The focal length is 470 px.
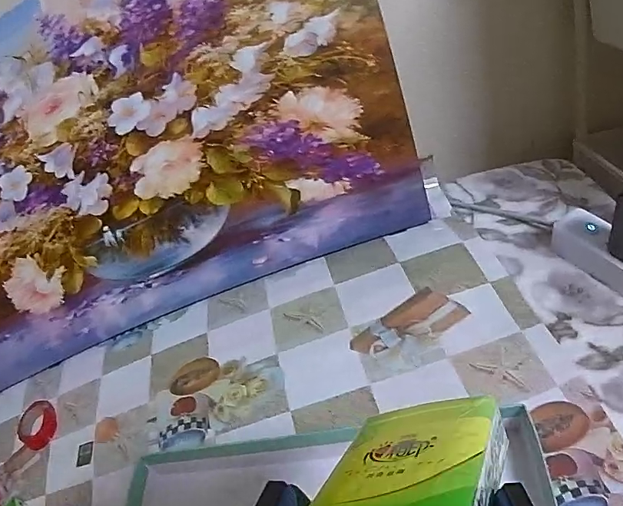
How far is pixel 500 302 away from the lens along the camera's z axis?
380 mm

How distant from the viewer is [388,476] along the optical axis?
0.103 metres

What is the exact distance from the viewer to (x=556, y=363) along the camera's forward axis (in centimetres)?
31.8

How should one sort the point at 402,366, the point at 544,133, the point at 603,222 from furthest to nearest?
the point at 544,133 > the point at 603,222 > the point at 402,366

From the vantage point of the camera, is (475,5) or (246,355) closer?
(246,355)

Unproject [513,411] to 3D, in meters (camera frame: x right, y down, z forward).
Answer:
(0.130, 0.100, 0.272)

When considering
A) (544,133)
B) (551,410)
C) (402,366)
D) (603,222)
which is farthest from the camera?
(544,133)

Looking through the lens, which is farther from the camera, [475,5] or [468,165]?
[468,165]

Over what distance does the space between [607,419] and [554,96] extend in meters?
0.440

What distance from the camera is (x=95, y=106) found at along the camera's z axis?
42.6 centimetres

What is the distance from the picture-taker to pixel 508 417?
27.6 cm

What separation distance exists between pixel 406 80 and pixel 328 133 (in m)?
0.133

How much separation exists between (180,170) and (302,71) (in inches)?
5.87

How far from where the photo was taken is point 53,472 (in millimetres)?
377

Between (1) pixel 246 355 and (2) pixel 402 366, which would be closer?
(2) pixel 402 366

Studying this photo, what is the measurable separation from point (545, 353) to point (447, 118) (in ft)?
1.057

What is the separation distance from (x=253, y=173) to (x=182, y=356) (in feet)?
0.623

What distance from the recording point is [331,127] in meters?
0.457

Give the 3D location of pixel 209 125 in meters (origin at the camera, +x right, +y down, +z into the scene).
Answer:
(-0.101, -0.127, 0.446)

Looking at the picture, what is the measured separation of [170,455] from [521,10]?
0.596m

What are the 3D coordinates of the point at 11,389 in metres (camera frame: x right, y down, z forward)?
(-0.392, 0.144, 0.502)

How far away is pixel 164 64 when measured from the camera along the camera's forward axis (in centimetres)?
42.2

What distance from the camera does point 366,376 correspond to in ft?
1.181
